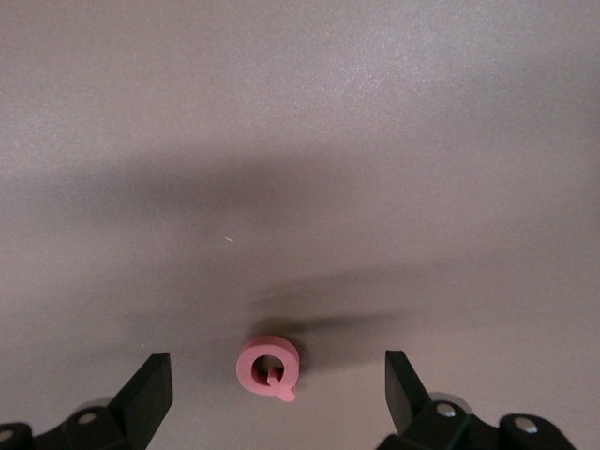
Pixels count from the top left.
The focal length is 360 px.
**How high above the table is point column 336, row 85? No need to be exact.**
~0 in

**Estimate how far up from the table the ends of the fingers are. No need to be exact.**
~1 in

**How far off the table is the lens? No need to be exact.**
~7 in

